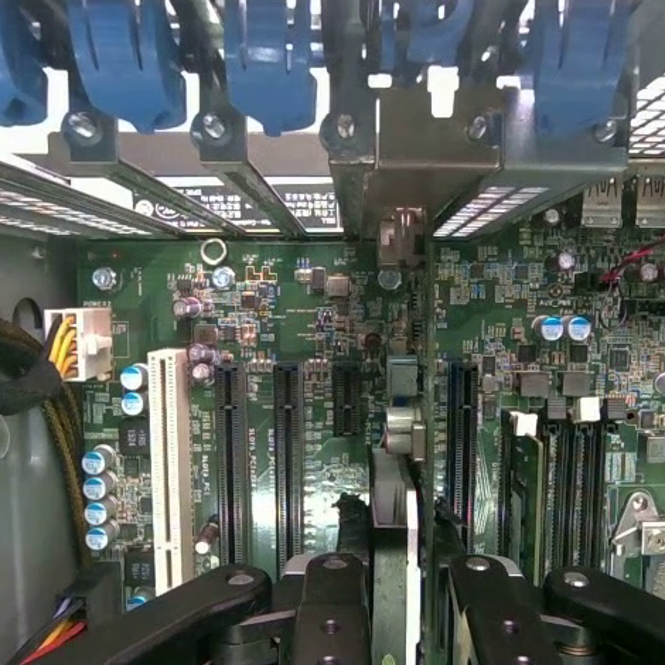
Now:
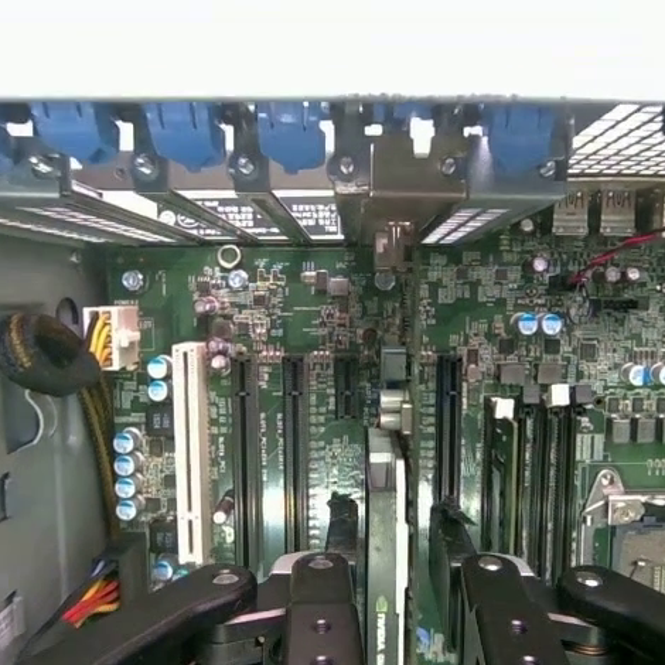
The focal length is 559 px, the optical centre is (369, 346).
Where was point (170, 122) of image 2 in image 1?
[106, 61]
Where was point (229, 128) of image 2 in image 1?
[192, 76]
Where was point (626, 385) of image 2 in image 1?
[661, 397]
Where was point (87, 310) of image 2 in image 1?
[48, 312]
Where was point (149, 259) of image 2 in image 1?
[123, 255]
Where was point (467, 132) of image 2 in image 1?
[501, 83]
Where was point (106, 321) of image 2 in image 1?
[71, 325]
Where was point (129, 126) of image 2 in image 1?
[62, 75]
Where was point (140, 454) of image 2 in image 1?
[114, 475]
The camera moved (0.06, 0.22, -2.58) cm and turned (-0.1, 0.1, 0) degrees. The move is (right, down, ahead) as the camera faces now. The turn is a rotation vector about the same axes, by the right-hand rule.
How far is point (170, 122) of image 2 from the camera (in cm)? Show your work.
Match in image 1: (106, 61)
Lens distortion: small
Corrected for the turn = (106, 61) rotated by (0.1, -0.1, 0) degrees = (105, 60)
Parallax in x = 105 - 170 = -65 px
Pixels from centre = 105 - 369 = -264 px
Depth = (focal length · move right - pixels from centre · move ahead) / parallax = (559 · 0.06 - (-264) · (-2.58)) / (-65) = (33.54 - 681.12) / (-65) = -647.58 / (-65) = 10.0 cm
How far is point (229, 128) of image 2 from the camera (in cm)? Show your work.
Match in image 1: (192, 76)
Lens distortion: small
Corrected for the turn = (192, 76) rotated by (0.1, -0.1, 0) degrees = (191, 75)
Parallax in y = 75 - 128 = -53 px
Pixels from centre = 75 - 346 = -271 px
Depth = (focal length · move down - pixels from centre · move ahead) / parallax = (559 · 0.22 - (-271) · (-2.58)) / (-53) = (122.98 - 699.18) / (-53) = -576.2 / (-53) = 10.9 cm
